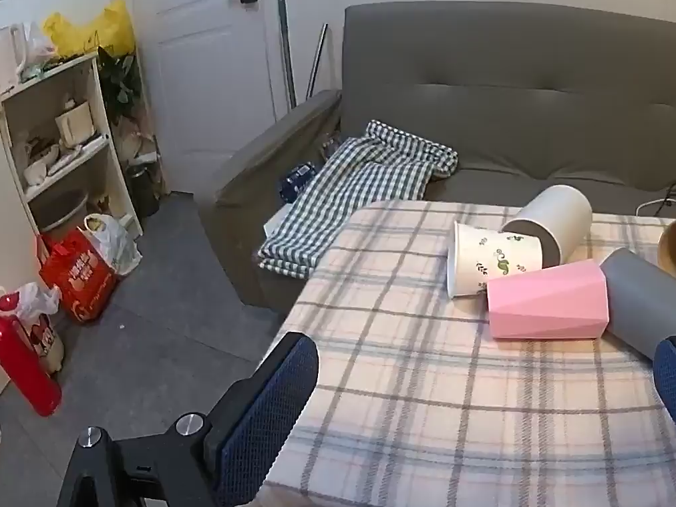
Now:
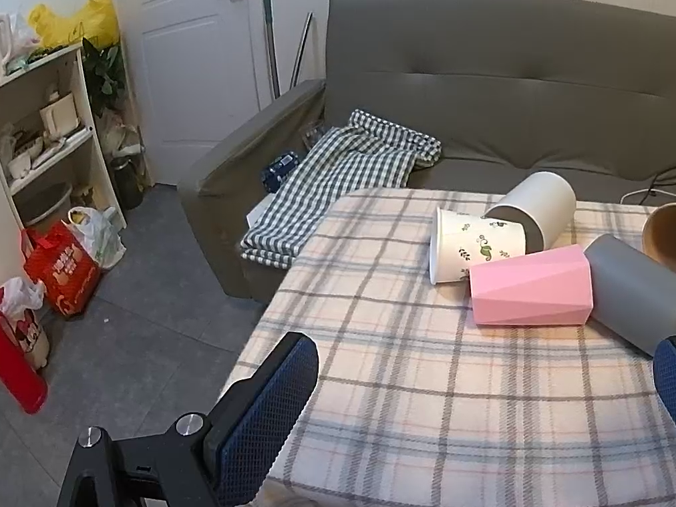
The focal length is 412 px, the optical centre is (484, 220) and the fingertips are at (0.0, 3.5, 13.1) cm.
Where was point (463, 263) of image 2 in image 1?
[480, 277]
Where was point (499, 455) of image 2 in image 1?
[513, 467]
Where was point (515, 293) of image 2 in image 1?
[531, 307]
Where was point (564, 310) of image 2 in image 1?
[580, 324]
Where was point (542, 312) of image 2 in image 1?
[558, 326]
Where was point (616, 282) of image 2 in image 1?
[632, 296]
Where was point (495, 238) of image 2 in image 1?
[512, 252]
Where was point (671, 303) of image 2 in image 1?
out of view
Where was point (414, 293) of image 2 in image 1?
[431, 306]
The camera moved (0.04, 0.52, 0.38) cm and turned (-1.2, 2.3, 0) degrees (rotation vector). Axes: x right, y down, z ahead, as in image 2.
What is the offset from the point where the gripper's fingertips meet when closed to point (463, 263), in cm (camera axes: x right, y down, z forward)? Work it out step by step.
Match in image 1: (480, 277)
Lens distortion: small
With the camera's turn undone = (480, 277) rotated by (1.2, -2.3, 0) degrees = (463, 268)
Shift in y = 268 − 263 = 5 px, too small to triangulate
Depth by eye ≈ 35.1 cm
Right of the camera = (x − centre x) × depth ÷ focal length = (463 − 484) × 35.1 ÷ 412 = -1.8 cm
Down from the camera = (y − centre y) × depth ÷ focal length = (263 − 220) × 35.1 ÷ 412 = 3.7 cm
From the fingertips = (right, down, depth) − fingertips = (-1.8, 3.7, 35.1) − (0.0, 3.5, 13.1) = (-1.8, 0.2, 22.0) cm
Would closing now pinch that exact spot? no
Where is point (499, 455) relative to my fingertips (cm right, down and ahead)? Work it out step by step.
Match in image 1: (513, 467)
Lens distortion: too large to triangulate
Depth by eye ≈ 24.1 cm
Right of the camera ≈ 1.0 cm
Down from the camera ≈ 15.6 cm
From the fingertips = (right, down, depth) − fingertips = (1.0, 15.6, 24.1) − (0.0, 3.5, 13.1) = (1.0, 12.1, 11.0) cm
Would closing now pinch that exact spot? no
